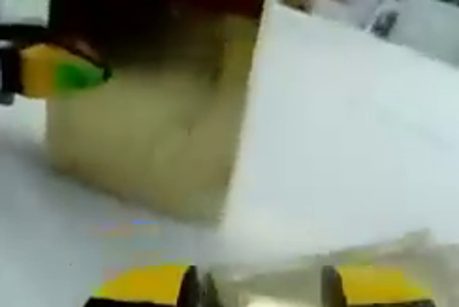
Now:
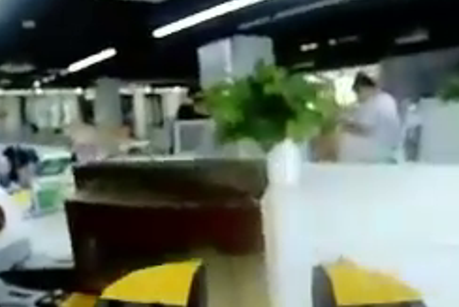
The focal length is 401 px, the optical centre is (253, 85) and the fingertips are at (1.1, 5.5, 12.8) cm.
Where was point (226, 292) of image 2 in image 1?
[202, 81]
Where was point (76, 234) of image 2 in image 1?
out of view
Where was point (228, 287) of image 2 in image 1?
[206, 75]
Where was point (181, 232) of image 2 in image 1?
out of view
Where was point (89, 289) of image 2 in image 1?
[62, 43]
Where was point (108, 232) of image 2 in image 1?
out of view
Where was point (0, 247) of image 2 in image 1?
out of view
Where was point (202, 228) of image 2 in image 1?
out of view
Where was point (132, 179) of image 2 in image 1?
out of view
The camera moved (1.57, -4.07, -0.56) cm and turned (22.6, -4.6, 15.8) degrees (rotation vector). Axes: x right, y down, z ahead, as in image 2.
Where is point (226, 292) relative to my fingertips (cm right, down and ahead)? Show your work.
Same point in image 1: (202, 81)
Lens distortion: too large to triangulate
Depth by eye ≈ 19.9 cm
Right of the camera ≈ -1.5 cm
Down from the camera ≈ 11.4 cm
Offset = (right, down, depth) - fingertips = (-1.5, 11.4, 19.9) - (1.1, 5.5, 12.8) = (-2.6, 5.9, 7.1) cm
Between the fingers? no
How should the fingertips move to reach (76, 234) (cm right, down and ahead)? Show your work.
Same point in image 1: out of view, so can't triangulate
Depth by eye ≈ 22.1 cm
Right of the camera ≈ -11.1 cm
Down from the camera ≈ 9.3 cm
Offset = (right, down, depth) - fingertips = (-11.1, 9.3, 22.1) - (1.1, 5.5, 12.8) = (-12.2, 3.8, 9.3) cm
Between the fingers? no
